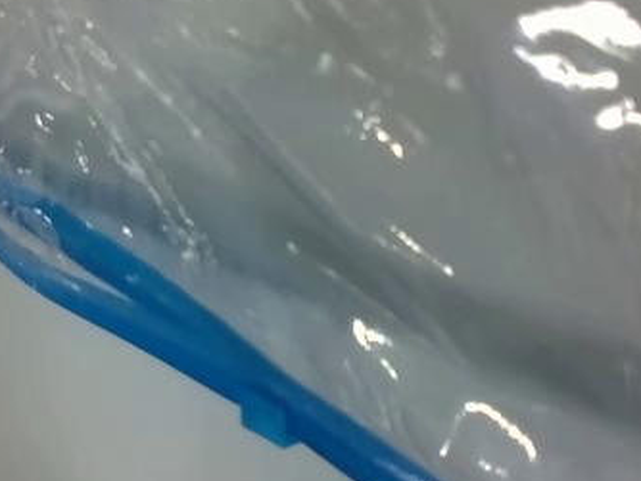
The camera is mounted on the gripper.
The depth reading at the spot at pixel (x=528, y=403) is 0.15 metres.
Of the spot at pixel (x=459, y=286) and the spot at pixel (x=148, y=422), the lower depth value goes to the spot at pixel (x=459, y=286).
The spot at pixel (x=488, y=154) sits 0.15 metres from the camera.
